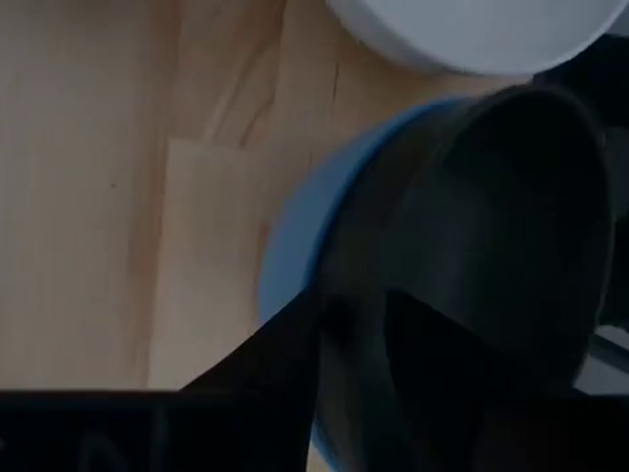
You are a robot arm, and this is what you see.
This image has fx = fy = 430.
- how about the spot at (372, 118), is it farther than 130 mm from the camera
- Yes
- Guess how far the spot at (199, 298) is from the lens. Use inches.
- It's roughly 8.3 in from the lens.
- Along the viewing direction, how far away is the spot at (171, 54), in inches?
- 7.6 in.
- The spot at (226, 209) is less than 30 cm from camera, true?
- Yes
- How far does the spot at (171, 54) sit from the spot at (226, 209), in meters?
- Somewhere around 0.075 m.
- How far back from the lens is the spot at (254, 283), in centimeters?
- Looks like 21.8 cm.
